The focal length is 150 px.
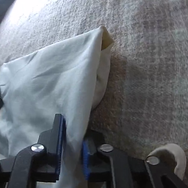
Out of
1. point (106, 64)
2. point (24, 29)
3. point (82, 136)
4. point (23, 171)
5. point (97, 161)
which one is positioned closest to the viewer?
point (23, 171)

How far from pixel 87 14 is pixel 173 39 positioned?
11.2 cm

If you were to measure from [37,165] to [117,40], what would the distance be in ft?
0.395

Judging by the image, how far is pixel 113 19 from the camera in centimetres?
14.5

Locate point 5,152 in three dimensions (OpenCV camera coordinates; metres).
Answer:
(-0.131, 0.094, 0.197)

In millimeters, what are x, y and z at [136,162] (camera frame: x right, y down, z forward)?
(25, 39, 79)

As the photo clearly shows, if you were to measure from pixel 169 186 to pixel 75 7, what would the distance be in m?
0.220

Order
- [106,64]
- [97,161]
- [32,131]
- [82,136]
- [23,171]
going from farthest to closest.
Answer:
1. [32,131]
2. [106,64]
3. [82,136]
4. [97,161]
5. [23,171]

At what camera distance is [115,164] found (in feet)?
0.242

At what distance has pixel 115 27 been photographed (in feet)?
0.465

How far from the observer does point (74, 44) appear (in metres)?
0.138

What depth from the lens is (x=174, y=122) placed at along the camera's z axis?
0.307 feet

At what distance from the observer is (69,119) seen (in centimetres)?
11.2

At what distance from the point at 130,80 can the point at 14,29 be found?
1.108ft

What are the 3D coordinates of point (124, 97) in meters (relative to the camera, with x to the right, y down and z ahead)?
(0.024, 0.003, 0.120)

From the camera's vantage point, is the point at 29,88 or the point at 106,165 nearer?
the point at 106,165

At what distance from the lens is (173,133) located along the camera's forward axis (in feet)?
0.301

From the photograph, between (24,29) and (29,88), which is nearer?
(29,88)

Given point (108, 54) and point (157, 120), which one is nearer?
point (157, 120)

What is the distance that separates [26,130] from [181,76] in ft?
0.519

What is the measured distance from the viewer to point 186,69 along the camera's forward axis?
0.096 m

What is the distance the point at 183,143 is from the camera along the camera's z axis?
8.6 centimetres

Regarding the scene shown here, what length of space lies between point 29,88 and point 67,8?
0.131 m
